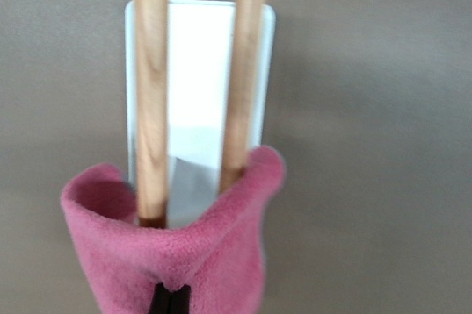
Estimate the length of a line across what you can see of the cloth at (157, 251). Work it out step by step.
Real size ≈ 9.9 cm
Edges: (79, 260), (261, 240)
Size in pixels = √((261 − 79)² + (260 − 240)²) = 183 px
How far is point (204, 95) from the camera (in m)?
0.265
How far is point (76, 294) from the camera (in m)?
0.346
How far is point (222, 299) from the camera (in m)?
0.173
